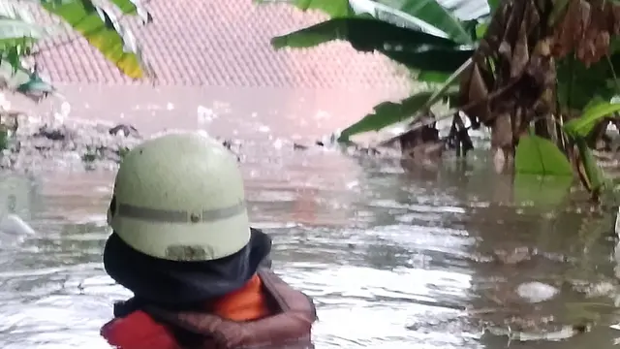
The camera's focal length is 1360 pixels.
The green helmet seen at (x=180, y=200) less wide than 0.48 ft?
A. No B. Yes
Answer: A
